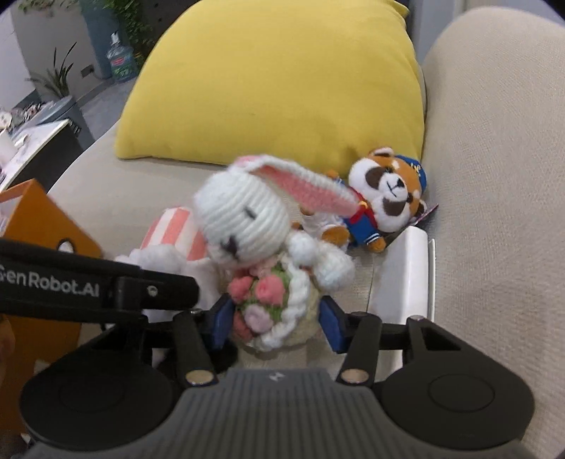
What's the depth to the point at x=397, y=275 (millimetres)?
=> 171 mm.
What's the depth to the point at x=96, y=184 (millimetres)?
=> 338 mm.
What's the depth to the point at x=193, y=170 (millimetres)?
=> 317 mm.
What's the depth to the point at x=167, y=109 (millimetres)?
=> 276 mm.
